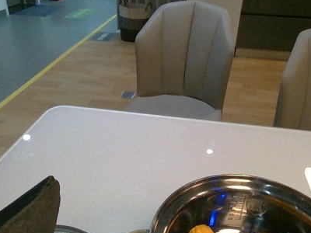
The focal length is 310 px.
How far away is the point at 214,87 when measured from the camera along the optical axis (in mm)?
1484

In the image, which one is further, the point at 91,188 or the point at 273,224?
the point at 91,188

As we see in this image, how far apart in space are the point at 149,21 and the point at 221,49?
0.383 meters

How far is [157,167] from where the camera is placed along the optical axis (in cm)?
67.1

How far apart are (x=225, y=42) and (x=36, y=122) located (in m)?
0.917

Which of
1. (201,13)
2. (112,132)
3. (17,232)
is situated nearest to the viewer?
(17,232)

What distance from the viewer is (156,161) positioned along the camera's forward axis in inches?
27.18

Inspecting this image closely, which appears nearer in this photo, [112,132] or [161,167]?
[161,167]

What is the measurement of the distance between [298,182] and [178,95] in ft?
3.459

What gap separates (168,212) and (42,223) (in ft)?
0.986

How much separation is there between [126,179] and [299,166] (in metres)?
0.385

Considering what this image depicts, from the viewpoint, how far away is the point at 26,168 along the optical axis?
2.162ft

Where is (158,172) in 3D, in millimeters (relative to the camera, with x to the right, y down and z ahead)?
(6, 119, 655)

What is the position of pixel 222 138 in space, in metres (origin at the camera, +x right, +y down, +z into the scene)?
(0.168, 0.055, 0.773)

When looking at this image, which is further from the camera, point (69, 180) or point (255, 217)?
point (69, 180)

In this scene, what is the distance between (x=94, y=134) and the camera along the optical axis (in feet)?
2.557

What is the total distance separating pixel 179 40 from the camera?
5.039 ft

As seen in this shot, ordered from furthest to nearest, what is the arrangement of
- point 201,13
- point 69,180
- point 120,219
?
point 201,13, point 69,180, point 120,219

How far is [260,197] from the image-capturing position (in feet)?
1.333

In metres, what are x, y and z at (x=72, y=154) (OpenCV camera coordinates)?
(-0.188, 0.088, 0.704)

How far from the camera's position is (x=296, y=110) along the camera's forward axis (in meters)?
1.165

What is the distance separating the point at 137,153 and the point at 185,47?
95.5 centimetres

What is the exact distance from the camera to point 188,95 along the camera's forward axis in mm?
1626
